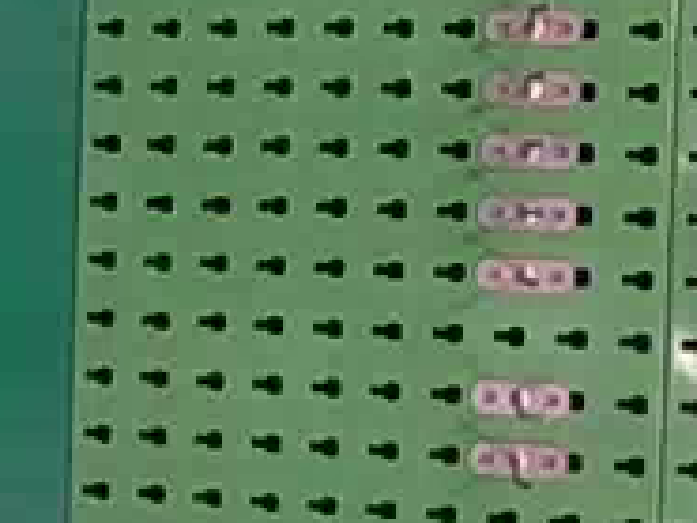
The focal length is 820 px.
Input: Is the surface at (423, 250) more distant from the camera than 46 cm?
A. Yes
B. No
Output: A
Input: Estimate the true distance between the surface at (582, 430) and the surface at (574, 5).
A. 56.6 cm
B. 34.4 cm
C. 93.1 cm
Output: B
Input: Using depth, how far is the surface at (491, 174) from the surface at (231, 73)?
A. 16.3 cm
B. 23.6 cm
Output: B
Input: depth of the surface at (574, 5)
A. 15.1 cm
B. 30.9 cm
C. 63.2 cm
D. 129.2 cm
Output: C
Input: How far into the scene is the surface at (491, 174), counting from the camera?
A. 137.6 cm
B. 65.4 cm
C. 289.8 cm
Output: B
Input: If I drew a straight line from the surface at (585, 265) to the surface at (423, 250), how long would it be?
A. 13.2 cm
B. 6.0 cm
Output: A
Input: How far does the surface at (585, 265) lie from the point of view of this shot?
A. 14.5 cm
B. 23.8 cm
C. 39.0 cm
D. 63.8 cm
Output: D
